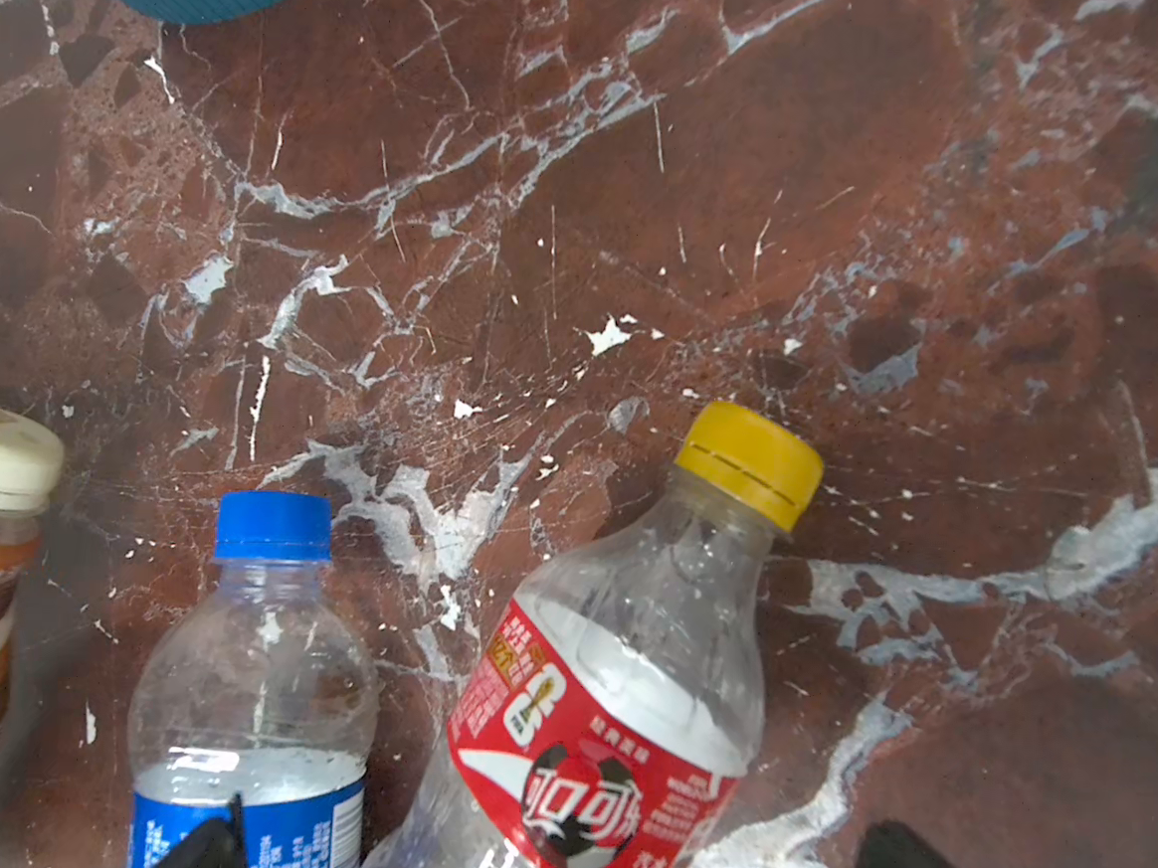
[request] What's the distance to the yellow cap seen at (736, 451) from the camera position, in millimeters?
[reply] 143 mm
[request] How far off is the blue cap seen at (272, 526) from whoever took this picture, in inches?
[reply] 7.2 in
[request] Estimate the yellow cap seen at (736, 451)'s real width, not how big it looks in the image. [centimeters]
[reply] 1.7 cm
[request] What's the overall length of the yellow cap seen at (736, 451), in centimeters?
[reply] 2.9 cm
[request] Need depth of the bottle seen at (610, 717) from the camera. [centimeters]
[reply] 12.8 cm
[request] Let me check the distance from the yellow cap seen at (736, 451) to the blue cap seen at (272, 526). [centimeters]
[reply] 12.2 cm
